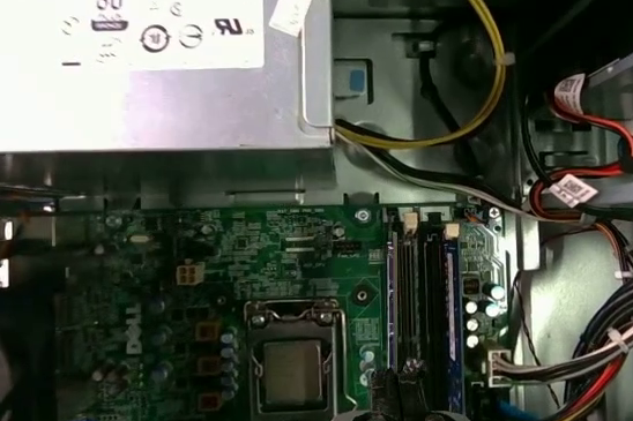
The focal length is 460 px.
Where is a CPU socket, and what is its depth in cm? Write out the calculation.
Position in the image: (296, 336)
Opposite edges: (248, 364), (344, 357)
Size in pixels = sqrt((344 - 248)**2 + (364 - 357)**2) = 96 px
True size ~ 5.0 cm
Depth = focal length * true size / size in pixels = 460 * 5.0 / 96 = 24.0 cm
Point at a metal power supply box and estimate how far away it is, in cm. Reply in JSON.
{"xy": [163, 70], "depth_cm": 10.6}
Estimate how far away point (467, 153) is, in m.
0.26
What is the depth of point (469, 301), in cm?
24.2
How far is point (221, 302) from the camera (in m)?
0.24
